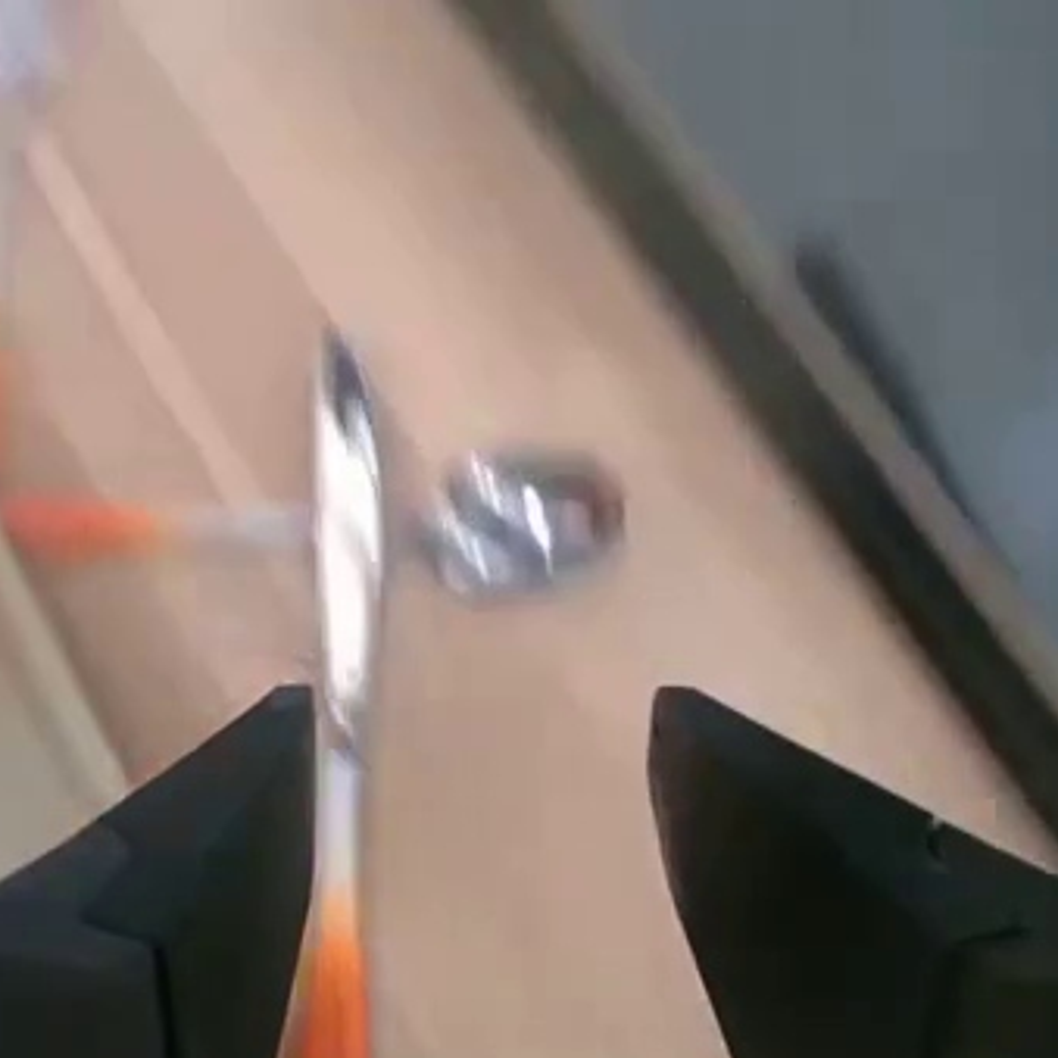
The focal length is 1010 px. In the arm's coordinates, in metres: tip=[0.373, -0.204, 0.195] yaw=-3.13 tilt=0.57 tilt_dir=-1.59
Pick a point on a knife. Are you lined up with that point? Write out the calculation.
Knife: at (344, 535)
Spot straight below the gripper: (418, 763)
Offset right in the picture ≈ -0.024 m
Offset up in the picture ≈ 0.071 m
Picture right, in the arm's axes = (cos(yaw), sin(yaw)) = (cos(-3.13), sin(-3.13)) = (-1.000, -0.012)
Picture up, in the arm's axes = (-sin(yaw), cos(yaw)) = (0.012, -1.000)
Move = offset right · picture right + offset up · picture up = -0.024 · (-1.000, -0.012) + 0.071 · (0.012, -1.000) = (0.025, -0.071) m
Target = tip + move = (0.373, -0.204) + (0.025, -0.071) = (0.398, -0.275) m
Length of the move = √(0.025² + (-0.071)²) = 0.075 m
Lined up (within 0.02 m)? 0.075 ≥ 0.02, so no
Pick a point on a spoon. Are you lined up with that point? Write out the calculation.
Spoon: at (522, 519)
Spot straight below the gripper: (418, 763)
Offset right in the picture ≈ 0.033 m
Offset up in the picture ≈ 0.077 m
Picture right, in the arm's axes = (cos(yaw), sin(yaw)) = (cos(-3.13), sin(-3.13)) = (-1.000, -0.012)
Picture up, in the arm's axes = (-sin(yaw), cos(yaw)) = (0.012, -1.000)
Move = offset right · picture right + offset up · picture up = 0.033 · (-1.000, -0.012) + 0.077 · (0.012, -1.000) = (-0.032, -0.077) m
Target = tip + move = (0.373, -0.204) + (-0.032, -0.077) = (0.341, -0.281) m
Length of the move = √((-0.032)² + (-0.077)²) = 0.083 m
Lined up (within 0.02 m)? 0.083 ≥ 0.02, so no
